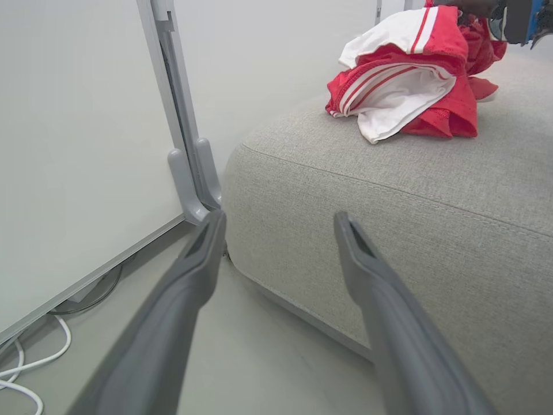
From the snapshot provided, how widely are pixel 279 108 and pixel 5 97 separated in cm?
64.9

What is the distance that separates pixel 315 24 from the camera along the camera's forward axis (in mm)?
876

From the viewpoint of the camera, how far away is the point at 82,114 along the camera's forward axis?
46.9cm

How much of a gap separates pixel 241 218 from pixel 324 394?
30.2 centimetres

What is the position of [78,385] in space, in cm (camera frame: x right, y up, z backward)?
(-32.7, -29.6, -47.0)

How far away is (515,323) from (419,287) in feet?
0.255

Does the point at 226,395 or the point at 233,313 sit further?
the point at 233,313

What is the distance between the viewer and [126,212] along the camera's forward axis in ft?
1.934

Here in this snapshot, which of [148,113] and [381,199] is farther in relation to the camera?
[148,113]

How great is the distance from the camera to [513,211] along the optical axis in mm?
222

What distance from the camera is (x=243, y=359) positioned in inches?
19.26

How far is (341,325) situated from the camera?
0.375 m

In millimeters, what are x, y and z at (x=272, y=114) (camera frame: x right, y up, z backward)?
(-12, 289, -863)

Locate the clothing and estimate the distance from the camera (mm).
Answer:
[409, 86], 305 mm

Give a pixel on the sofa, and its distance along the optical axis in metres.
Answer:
[496,202], 0.230 metres

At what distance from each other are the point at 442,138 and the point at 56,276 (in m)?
0.649

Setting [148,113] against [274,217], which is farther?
[148,113]

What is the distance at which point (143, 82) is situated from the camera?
0.533 metres

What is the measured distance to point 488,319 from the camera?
9.28 inches
